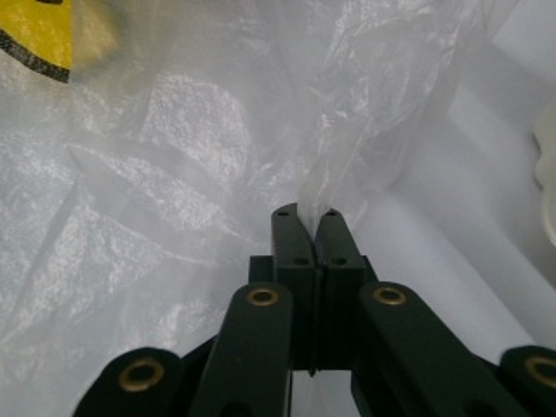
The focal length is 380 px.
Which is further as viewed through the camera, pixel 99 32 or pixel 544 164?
pixel 99 32

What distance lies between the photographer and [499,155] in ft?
0.461

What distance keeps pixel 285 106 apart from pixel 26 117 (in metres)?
0.097

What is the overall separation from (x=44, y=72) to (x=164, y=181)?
2.91 inches

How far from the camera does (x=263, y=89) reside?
14.9cm

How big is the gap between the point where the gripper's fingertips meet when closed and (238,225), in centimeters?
2.0

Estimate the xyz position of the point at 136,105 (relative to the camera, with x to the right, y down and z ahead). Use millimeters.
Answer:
(-54, -39, 143)

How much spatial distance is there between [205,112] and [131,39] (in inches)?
2.02

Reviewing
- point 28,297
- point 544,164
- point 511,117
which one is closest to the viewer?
point 28,297

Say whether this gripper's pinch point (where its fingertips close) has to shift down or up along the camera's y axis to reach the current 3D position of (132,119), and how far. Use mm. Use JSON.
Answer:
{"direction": "up", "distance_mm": 40}

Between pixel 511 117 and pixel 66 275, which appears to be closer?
pixel 66 275

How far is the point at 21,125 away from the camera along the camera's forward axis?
5.38 inches

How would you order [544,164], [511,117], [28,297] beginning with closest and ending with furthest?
1. [28,297]
2. [544,164]
3. [511,117]

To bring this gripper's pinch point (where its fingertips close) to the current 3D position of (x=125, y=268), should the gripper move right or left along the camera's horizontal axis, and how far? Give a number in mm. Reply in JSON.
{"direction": "left", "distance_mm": 53}

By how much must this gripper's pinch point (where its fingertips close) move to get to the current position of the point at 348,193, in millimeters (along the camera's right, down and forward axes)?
(14, -11, 0)

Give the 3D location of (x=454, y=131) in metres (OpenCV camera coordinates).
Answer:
(0.067, -0.030, 0.145)

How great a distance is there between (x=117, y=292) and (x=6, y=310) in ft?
0.103

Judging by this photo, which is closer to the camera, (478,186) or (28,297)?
(28,297)

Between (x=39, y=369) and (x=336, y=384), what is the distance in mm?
79

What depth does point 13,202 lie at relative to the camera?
0.123m

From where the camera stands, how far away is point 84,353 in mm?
103

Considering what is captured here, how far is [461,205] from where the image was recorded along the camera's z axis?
0.425 feet

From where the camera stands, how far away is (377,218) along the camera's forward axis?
0.121 m

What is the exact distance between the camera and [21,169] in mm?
128

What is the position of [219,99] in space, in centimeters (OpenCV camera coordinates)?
(-2.3, -4.2, 14.6)

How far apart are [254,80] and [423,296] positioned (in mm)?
101

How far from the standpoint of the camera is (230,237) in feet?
0.385
